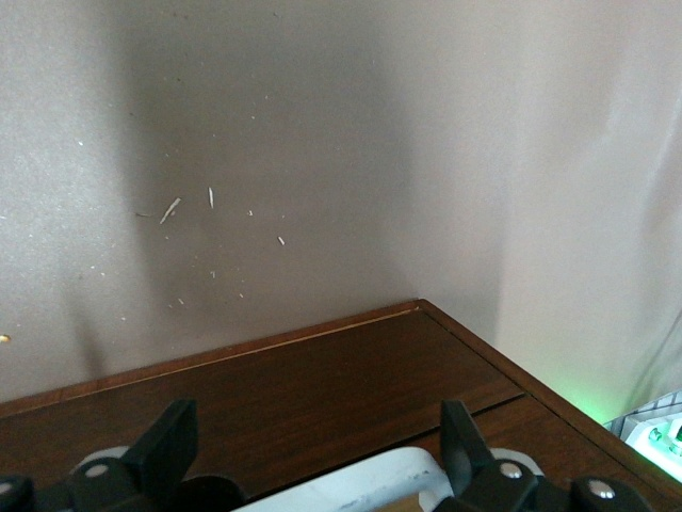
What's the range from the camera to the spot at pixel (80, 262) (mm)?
That's 213 mm.

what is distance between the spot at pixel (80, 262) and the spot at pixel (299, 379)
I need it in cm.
13.1 cm or so.

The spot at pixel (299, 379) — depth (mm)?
Its depth is about 233 mm.

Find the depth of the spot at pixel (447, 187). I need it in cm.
It's roughly 28.8 cm from the lens.

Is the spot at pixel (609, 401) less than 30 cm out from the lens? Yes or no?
No.

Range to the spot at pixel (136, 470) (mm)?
Roughly 113 mm.

